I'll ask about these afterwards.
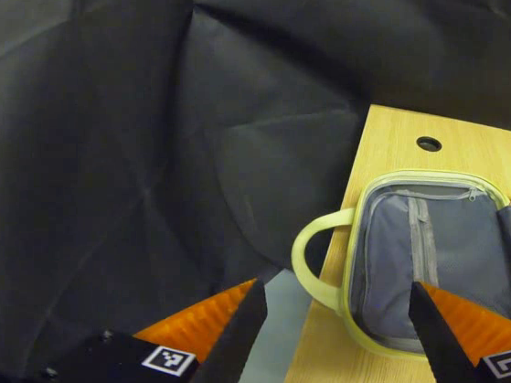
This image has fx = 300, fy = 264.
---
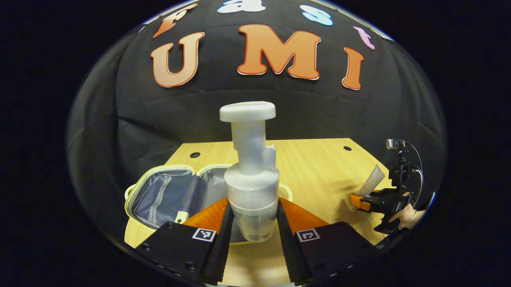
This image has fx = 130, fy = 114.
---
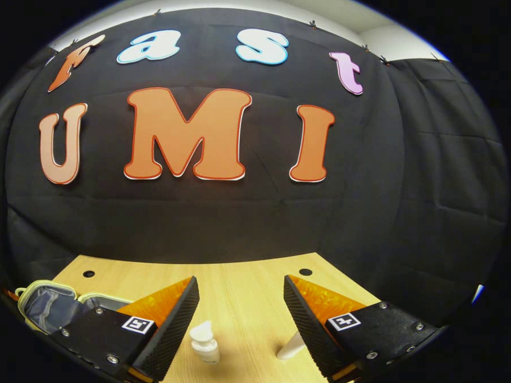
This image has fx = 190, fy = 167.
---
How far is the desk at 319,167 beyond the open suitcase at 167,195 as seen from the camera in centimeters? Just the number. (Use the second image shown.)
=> 19.0
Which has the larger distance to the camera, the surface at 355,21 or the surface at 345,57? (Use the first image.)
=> surface at 345,57
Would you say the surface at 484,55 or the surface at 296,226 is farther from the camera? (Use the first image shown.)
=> surface at 296,226
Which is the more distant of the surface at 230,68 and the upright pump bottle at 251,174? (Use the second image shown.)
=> surface at 230,68
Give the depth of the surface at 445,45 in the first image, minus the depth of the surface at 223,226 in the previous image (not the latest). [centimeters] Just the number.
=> 33.7
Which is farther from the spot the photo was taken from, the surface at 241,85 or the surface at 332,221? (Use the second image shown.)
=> surface at 241,85
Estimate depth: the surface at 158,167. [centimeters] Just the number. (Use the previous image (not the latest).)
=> 39.0
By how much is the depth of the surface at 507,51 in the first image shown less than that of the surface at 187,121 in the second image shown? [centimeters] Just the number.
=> 25.4
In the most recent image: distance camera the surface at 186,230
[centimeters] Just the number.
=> 55.0
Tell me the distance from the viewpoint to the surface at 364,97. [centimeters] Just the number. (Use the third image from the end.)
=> 63.7
